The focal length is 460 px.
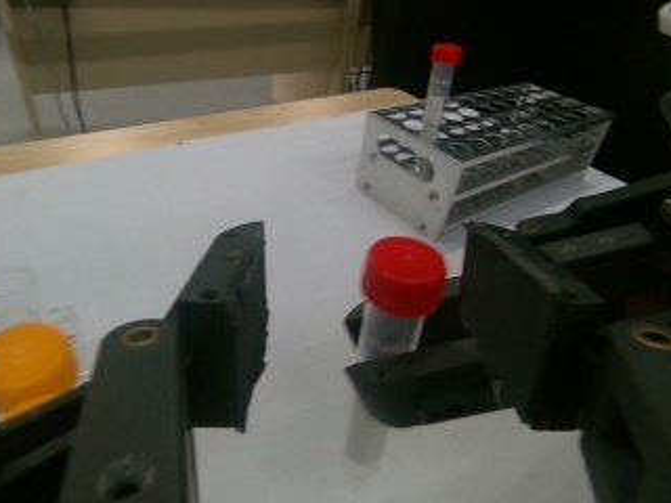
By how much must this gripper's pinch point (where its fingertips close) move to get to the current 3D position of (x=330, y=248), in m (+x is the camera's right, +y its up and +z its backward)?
(-0.010, 0.004, -0.240)

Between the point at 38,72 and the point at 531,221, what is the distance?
156.6 centimetres

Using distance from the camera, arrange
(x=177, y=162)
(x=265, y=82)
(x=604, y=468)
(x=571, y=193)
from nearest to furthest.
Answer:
(x=604, y=468) < (x=177, y=162) < (x=571, y=193) < (x=265, y=82)

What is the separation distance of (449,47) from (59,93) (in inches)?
55.27

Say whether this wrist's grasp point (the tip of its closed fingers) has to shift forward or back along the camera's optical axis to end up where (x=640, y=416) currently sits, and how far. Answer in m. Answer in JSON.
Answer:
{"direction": "back", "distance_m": 0.057}

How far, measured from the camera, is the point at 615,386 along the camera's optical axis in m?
0.062

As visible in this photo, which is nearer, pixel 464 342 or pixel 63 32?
pixel 464 342

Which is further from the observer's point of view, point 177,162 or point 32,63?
point 32,63

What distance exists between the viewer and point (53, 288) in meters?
0.281

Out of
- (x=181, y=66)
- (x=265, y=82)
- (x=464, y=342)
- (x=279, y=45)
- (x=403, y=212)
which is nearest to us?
(x=464, y=342)

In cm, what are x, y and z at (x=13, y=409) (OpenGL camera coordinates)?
(-7.2, -3.6, -9.9)

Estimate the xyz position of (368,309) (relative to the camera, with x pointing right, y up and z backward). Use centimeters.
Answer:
(0.9, -1.6, -12.5)

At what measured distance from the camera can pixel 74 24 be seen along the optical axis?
1.276 m

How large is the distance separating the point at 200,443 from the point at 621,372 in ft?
0.661

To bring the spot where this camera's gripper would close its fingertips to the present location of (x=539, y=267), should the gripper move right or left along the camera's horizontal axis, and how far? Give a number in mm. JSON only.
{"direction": "right", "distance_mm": 28}

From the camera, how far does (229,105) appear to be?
2.310 metres

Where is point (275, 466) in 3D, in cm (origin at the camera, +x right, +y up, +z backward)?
(-2.8, -10.1, -21.3)

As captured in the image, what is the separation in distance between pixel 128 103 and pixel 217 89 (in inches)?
19.46

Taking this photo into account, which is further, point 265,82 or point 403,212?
point 265,82

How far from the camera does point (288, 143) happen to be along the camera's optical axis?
48.4 cm

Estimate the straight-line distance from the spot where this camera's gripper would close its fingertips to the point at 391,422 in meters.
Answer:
0.052

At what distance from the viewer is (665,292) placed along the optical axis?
13.6 centimetres

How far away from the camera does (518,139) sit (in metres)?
0.378

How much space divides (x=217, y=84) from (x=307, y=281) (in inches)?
97.77

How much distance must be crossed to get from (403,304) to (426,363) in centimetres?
1.9

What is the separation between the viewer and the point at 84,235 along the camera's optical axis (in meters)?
0.325

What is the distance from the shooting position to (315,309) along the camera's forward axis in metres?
0.298
